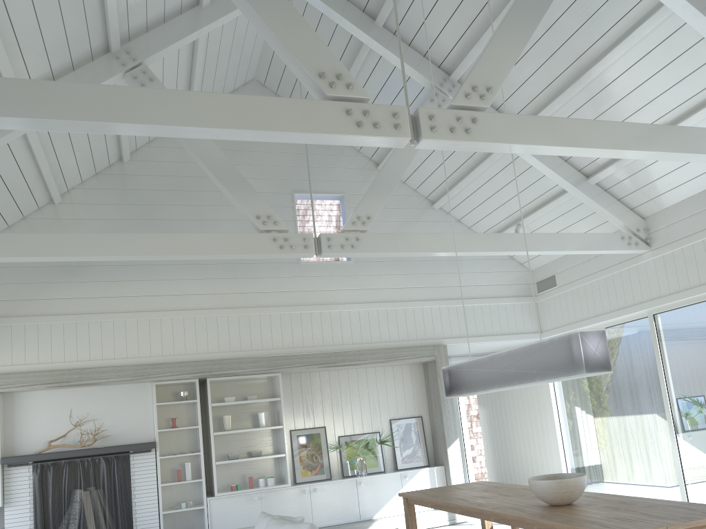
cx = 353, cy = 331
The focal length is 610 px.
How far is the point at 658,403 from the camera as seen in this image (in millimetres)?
7193

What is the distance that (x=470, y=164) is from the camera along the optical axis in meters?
7.81

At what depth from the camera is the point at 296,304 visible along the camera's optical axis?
8043 millimetres

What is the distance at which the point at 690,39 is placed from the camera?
507cm

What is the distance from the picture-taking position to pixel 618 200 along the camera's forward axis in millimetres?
7109

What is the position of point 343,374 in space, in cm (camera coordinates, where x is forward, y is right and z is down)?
(843, -14, 60)

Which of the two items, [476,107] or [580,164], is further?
[580,164]

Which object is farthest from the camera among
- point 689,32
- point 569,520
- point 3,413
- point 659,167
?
point 3,413

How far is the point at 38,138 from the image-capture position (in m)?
6.01

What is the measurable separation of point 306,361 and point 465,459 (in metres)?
5.19

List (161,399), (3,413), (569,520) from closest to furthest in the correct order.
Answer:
1. (569,520)
2. (3,413)
3. (161,399)

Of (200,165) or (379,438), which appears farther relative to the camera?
(379,438)

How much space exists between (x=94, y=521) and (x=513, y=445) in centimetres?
638

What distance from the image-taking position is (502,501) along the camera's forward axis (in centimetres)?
457

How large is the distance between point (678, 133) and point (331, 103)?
8.40ft

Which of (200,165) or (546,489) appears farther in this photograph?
(200,165)

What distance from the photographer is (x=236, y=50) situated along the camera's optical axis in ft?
24.2

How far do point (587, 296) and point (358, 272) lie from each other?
309 centimetres

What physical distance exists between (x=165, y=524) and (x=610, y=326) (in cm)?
614

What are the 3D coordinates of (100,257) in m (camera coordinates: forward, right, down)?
(5.22, -2.17, -0.63)

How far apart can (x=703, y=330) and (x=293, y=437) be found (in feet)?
16.4

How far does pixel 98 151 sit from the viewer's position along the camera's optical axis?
280 inches

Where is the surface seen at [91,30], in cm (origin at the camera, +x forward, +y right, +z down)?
(518, -223, -256)
